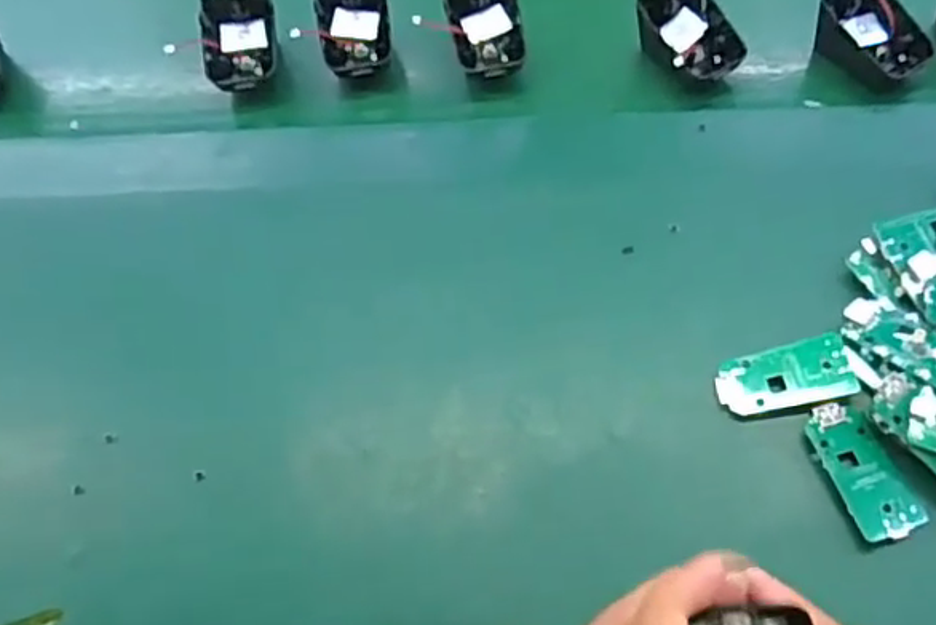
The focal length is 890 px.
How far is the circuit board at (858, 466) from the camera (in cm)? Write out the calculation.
Edges: (822, 405), (903, 540)
Actual size ≈ 7.0 cm
Size in the image = √((903 − 822)² + (540 − 405)²) = 157 px
Depth = focal length × actual size ÷ size in the image = 890 × 7.0 ÷ 157 = 39.7 cm
